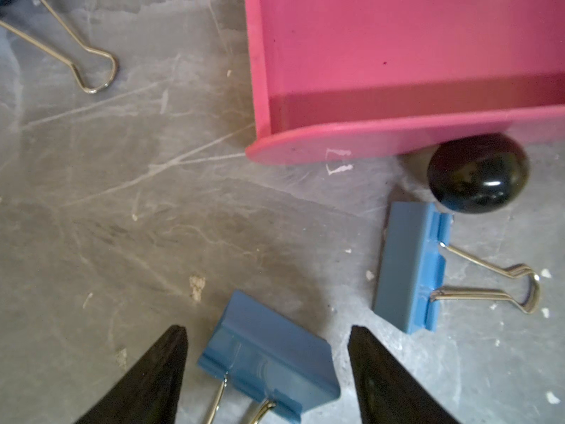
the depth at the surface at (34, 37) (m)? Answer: The depth is 0.100 m.
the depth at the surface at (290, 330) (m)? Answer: The depth is 0.105 m.
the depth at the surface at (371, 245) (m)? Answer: The depth is 0.120 m.
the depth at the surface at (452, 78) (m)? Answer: The depth is 0.120 m.
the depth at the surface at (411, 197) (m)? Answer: The depth is 0.123 m.
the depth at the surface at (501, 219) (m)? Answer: The depth is 0.130 m.
